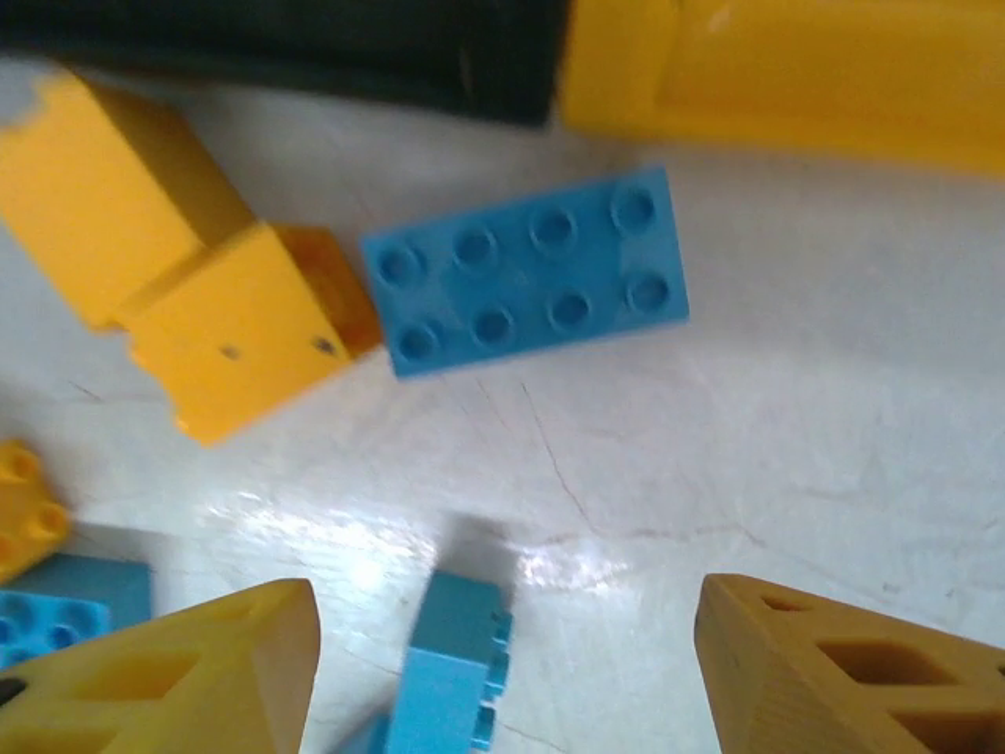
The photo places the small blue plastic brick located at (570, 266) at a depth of 4.9 inches.
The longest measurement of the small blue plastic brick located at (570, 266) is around 2.5 inches.
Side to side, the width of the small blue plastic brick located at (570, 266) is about 1.2 inches.
